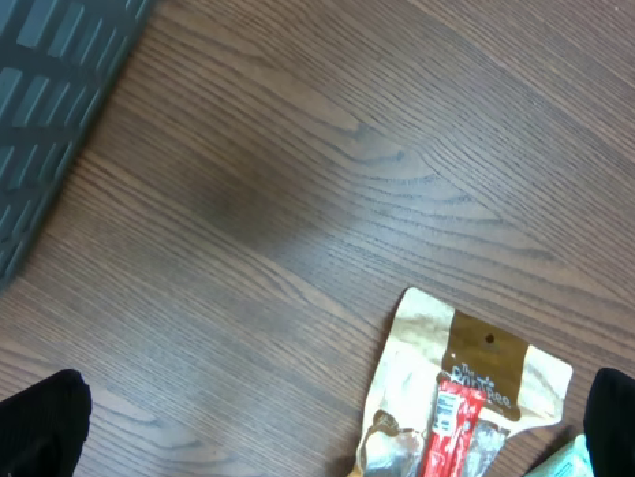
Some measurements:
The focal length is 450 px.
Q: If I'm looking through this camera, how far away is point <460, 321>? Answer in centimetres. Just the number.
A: 35.0
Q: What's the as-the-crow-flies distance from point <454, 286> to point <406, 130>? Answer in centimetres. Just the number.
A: 12.7
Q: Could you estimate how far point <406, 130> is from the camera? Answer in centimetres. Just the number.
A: 32.7
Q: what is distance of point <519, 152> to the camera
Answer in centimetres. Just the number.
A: 33.2
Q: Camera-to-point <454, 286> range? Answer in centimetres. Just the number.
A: 34.9
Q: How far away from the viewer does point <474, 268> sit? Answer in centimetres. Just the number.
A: 34.7
